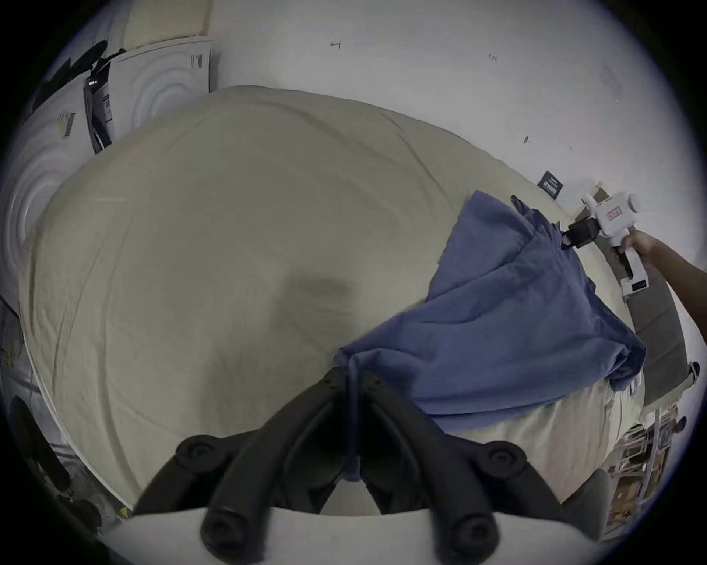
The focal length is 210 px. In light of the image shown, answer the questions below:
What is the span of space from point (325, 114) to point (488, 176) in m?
0.42

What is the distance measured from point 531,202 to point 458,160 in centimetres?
29.3

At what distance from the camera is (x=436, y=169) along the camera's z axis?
0.31 metres

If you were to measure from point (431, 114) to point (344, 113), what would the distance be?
0.55m

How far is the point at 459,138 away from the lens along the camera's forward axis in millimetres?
712

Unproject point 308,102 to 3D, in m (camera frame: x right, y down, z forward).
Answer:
(-0.133, -0.526, 0.447)

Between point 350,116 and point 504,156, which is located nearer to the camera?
point 350,116

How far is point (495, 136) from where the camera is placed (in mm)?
675

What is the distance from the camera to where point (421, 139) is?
428mm

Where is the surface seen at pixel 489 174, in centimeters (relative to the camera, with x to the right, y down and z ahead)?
(36.4, -29.4, 43.5)

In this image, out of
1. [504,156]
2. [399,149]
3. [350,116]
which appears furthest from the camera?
[504,156]

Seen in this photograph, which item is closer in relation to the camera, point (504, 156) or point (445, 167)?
point (445, 167)

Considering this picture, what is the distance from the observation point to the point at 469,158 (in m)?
0.47

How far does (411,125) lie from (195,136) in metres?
0.60

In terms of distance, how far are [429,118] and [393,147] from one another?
0.68 metres

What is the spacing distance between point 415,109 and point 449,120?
16.0cm

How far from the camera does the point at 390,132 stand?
386 millimetres

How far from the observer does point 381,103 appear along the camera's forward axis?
68.8 cm

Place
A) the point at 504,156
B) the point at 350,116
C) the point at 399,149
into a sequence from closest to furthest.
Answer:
the point at 399,149 < the point at 350,116 < the point at 504,156

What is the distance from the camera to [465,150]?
54.2 cm

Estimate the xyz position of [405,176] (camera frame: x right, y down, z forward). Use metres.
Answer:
(0.071, -0.148, 0.260)

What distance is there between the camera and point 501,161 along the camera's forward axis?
29.57 inches
